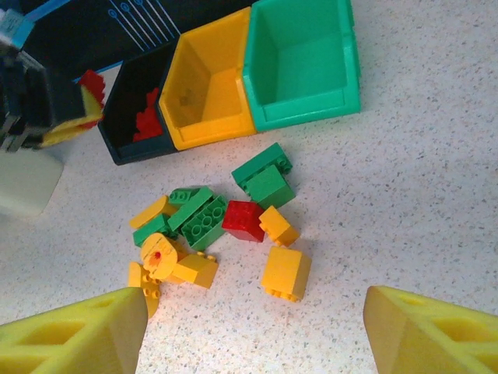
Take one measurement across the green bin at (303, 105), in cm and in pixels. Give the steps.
Real size ≈ 12.5 cm
Opposite edges: (244, 66), (359, 63)
Apparent size = √((359 − 244)² + (66 − 63)²) = 115 px
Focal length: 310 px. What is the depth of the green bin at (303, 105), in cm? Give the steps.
Depth = focal length × real size ÷ apparent size = 310 × 12.5 ÷ 115 = 33.7 cm
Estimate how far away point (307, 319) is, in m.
0.28
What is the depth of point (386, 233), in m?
0.28
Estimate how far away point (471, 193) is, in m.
0.26
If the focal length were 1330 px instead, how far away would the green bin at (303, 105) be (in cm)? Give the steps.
Depth = focal length × real size ÷ apparent size = 1330 × 12.5 ÷ 115 = 144.6 cm
